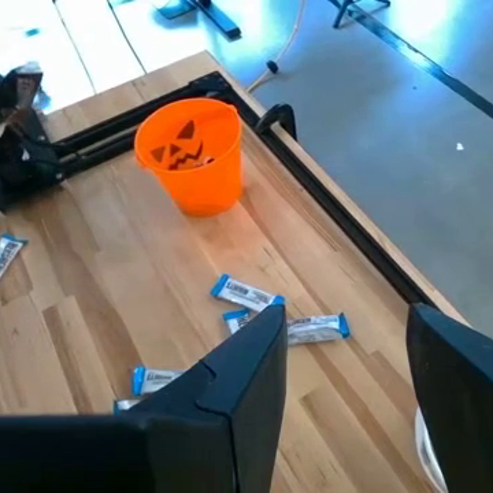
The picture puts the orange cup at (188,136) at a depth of 68.4cm.
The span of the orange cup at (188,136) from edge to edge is 13.9cm.
